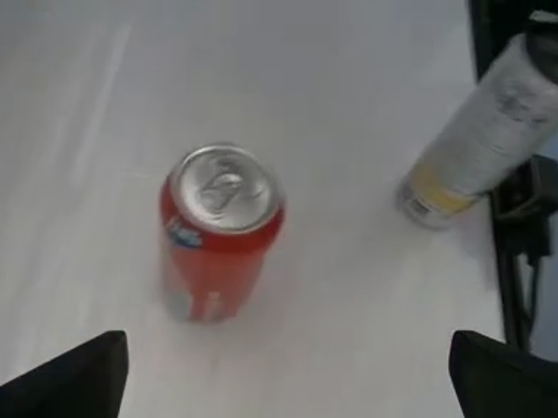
For the red can at pixel (222, 199) to get to the near-edge can at pixel (547, 78), it must be dragged across the image to the right.
The near-edge can at pixel (547, 78) is the target; the vertical direction the red can at pixel (222, 199) needs to travel in the image is up.
